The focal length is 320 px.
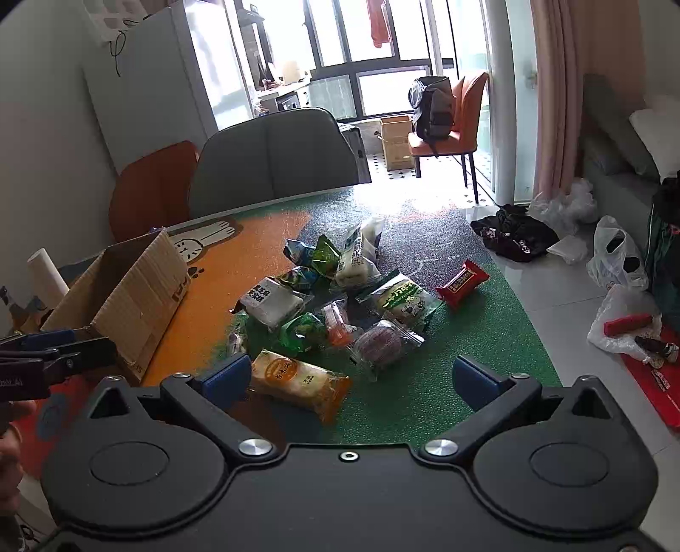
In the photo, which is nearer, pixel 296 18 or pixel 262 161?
pixel 262 161

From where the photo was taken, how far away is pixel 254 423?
0.837ft

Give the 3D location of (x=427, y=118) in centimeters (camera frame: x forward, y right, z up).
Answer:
(168.0, 46.7, 97.4)

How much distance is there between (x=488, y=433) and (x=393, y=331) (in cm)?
22.0

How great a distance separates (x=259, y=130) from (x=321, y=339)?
0.700 m

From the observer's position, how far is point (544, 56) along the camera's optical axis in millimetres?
1097

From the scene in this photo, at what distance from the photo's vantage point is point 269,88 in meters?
2.486

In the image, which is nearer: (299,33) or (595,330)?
(595,330)

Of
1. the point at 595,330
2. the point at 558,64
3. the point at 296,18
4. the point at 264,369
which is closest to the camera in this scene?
the point at 264,369

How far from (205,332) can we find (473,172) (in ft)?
6.221

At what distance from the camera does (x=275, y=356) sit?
0.285 m

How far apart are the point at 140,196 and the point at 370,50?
2704mm

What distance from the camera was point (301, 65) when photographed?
2.586m

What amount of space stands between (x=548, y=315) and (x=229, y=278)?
1.259 metres

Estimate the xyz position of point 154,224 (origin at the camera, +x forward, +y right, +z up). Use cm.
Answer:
(97.1, -69.9, 20.5)

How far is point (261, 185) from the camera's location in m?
0.812

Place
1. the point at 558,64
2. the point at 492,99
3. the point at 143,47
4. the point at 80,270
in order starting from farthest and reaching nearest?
the point at 492,99, the point at 558,64, the point at 143,47, the point at 80,270

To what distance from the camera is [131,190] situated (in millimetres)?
919

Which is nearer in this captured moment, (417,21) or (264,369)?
(264,369)

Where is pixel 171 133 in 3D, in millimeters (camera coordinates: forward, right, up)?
(931, -649, 537)

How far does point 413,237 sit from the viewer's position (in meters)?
0.441

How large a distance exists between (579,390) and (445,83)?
2026 millimetres

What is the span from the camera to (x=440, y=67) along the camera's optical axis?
2462 millimetres
